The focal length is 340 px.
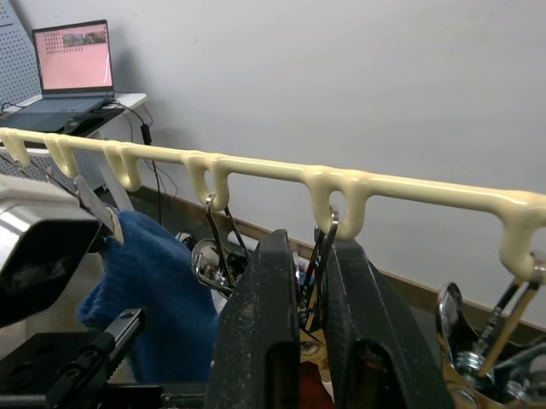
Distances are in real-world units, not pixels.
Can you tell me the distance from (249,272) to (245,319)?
0.015 meters

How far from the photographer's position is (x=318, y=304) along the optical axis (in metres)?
0.088

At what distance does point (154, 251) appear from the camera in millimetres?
204

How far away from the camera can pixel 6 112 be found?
112.2 centimetres

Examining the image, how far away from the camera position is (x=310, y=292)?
0.088 m

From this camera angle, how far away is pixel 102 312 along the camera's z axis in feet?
0.594

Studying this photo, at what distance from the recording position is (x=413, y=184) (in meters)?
0.071

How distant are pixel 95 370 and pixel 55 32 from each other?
1.342m

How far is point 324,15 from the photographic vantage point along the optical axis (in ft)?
2.409

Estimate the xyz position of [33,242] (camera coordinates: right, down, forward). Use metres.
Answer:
(-0.082, 0.014, 0.113)

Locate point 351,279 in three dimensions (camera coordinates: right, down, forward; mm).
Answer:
(17, 17, 72)

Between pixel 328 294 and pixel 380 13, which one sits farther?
pixel 380 13

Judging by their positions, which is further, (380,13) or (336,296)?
(380,13)

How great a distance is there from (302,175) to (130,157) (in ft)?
0.226

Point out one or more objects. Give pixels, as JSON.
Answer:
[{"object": "small metal clip", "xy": [316, 256]}]

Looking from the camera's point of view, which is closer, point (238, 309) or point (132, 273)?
point (238, 309)

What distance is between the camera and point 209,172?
4.24 inches

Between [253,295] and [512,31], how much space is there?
2.450 feet
